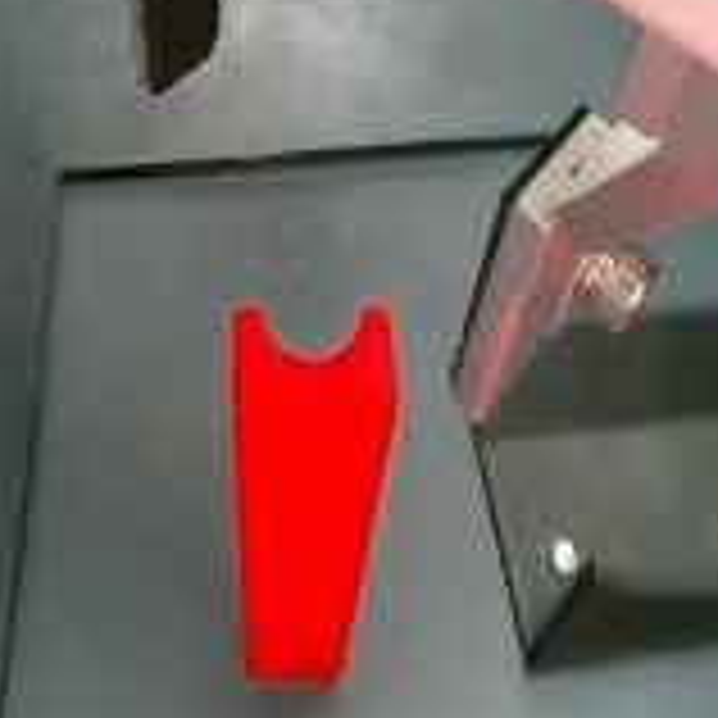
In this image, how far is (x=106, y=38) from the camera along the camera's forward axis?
374mm

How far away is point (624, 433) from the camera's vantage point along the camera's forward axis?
0.345 meters

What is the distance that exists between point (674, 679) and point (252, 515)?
0.662 ft

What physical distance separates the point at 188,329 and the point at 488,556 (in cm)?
16.4

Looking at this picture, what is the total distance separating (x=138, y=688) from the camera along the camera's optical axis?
0.275 metres

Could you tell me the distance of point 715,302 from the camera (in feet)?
1.305

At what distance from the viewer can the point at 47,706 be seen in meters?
0.267

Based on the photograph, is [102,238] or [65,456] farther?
[102,238]

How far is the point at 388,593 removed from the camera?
1.000 ft

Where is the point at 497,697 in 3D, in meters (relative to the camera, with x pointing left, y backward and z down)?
(-0.054, -0.292, 0.100)

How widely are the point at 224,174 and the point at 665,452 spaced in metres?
0.250

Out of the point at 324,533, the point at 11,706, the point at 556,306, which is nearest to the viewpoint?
the point at 556,306

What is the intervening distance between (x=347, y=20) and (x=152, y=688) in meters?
0.281

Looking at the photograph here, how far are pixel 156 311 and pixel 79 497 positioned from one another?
3.31 inches

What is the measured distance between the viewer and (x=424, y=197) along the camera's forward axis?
16.14 inches

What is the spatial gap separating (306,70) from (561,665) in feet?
0.853

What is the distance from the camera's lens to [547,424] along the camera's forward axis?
13.32 inches

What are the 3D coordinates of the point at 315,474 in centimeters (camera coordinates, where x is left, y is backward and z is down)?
(1.1, -18.1, 2.2)

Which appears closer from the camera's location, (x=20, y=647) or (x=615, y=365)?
(x=20, y=647)

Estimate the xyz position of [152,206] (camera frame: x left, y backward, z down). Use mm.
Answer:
(115, -386, -64)

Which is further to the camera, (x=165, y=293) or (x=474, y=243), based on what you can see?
(x=474, y=243)

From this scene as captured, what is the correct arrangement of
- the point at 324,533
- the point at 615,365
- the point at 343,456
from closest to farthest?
the point at 343,456 < the point at 324,533 < the point at 615,365

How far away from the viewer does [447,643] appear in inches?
11.77
